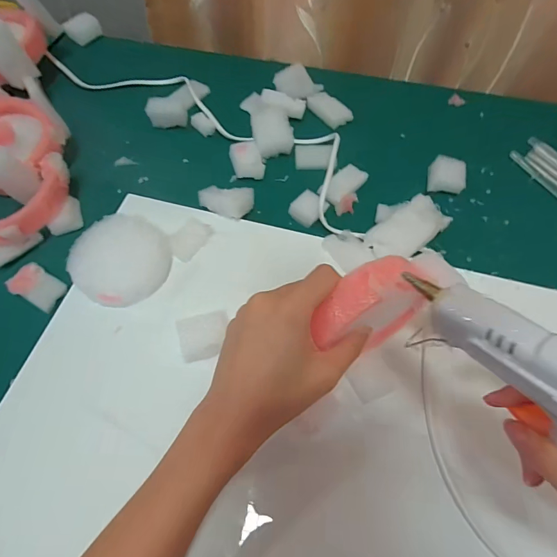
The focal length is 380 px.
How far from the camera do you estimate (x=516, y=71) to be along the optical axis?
48.8cm

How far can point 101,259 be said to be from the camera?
12.51 inches

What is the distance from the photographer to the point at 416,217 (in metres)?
0.35

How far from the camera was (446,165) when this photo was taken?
392 millimetres

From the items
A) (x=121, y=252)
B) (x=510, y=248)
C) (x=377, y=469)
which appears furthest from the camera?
(x=510, y=248)

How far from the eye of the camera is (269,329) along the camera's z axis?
0.21m

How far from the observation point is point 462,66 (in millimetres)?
516

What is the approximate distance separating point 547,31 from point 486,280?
0.34 meters

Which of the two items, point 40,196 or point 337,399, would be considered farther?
point 40,196

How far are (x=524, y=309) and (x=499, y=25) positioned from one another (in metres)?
0.37

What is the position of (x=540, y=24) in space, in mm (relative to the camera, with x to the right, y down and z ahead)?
(308, -299, 445)

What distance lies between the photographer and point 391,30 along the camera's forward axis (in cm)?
51.0

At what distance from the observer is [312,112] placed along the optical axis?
450 millimetres

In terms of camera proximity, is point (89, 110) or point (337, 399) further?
point (89, 110)

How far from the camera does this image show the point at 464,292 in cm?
18.4

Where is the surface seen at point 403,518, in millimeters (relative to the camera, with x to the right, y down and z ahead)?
(86, 165, 260)

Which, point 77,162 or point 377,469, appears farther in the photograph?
point 77,162

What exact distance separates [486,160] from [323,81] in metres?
0.22

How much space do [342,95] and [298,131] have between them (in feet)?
0.29

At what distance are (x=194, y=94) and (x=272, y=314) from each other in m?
0.36

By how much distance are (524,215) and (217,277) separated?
0.32 m

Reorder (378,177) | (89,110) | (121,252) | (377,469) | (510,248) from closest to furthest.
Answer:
(377,469) → (121,252) → (510,248) → (378,177) → (89,110)

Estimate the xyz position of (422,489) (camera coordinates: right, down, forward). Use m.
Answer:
(0.101, 0.148, 0.265)
